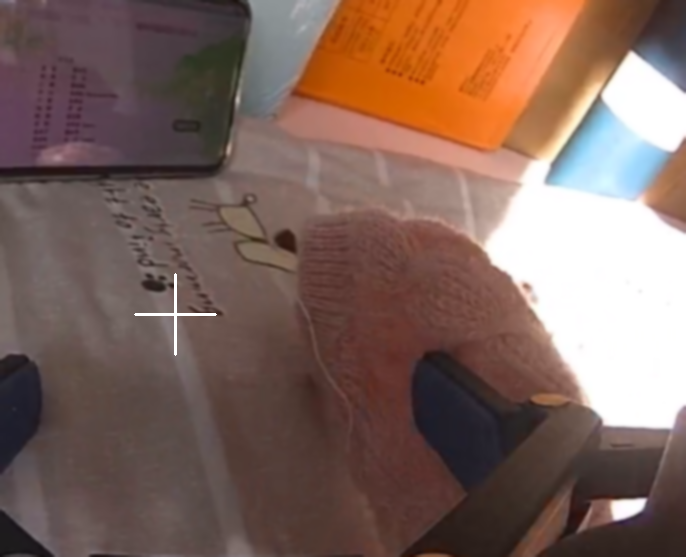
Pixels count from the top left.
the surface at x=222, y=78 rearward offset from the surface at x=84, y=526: 5.2 inches
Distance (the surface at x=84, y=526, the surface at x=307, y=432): 2.8 inches
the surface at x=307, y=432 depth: 7.5 inches
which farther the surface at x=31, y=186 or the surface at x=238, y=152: the surface at x=238, y=152
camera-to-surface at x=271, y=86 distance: 12.6 inches
